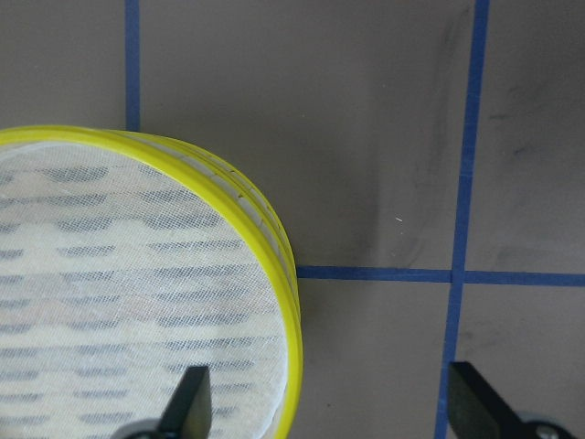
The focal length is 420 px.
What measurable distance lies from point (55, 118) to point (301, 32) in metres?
0.169

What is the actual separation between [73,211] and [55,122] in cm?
11.0

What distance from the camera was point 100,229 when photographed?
201 mm

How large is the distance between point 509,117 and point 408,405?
21.8 cm

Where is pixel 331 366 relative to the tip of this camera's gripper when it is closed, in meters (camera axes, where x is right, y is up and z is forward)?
(0.014, -0.049, 0.150)

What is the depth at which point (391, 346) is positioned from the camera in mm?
307

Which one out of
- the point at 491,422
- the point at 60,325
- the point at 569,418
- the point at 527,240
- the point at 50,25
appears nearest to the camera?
the point at 491,422

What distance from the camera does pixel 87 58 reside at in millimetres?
269

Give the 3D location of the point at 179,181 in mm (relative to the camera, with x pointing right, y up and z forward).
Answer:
(-43, 13, 154)

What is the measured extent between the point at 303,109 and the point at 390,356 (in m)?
0.187

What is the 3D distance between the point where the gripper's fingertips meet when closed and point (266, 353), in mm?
58

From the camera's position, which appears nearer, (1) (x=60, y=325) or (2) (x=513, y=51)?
(1) (x=60, y=325)

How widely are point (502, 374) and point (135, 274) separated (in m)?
0.270

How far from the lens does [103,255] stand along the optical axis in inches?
8.04

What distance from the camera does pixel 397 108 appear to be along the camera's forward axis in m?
0.278

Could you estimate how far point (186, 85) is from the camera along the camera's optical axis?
10.76 inches

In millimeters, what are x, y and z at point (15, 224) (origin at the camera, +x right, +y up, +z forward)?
(-134, -4, 200)

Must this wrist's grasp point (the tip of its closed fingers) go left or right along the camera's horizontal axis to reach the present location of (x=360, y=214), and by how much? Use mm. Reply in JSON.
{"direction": "right", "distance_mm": 32}

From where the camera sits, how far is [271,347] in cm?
21.0

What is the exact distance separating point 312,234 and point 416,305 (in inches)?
3.60

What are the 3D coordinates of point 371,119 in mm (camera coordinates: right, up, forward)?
(49, 64, 279)

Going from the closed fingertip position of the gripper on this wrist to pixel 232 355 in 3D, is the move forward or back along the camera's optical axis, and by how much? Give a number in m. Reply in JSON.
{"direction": "forward", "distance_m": 0.052}

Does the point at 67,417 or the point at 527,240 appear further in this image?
the point at 527,240

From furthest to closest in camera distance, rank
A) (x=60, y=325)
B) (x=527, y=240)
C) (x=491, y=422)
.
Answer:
(x=527, y=240)
(x=60, y=325)
(x=491, y=422)

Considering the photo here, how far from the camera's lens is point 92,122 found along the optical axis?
0.276 meters

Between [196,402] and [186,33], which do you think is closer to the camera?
[196,402]

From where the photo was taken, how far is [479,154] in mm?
284
